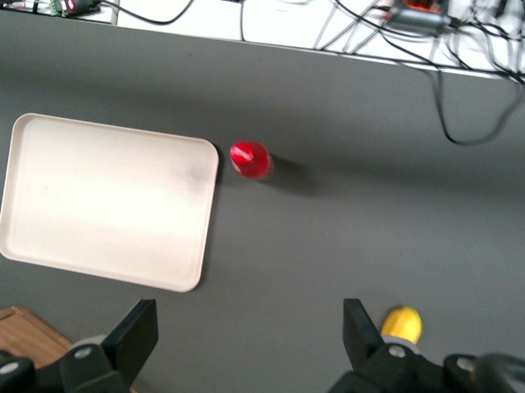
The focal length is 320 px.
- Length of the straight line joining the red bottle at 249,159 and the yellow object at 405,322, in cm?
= 37.2
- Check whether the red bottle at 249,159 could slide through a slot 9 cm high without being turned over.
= nope
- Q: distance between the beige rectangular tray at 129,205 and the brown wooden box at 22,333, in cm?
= 27.9
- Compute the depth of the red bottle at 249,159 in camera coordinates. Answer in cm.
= 37.2
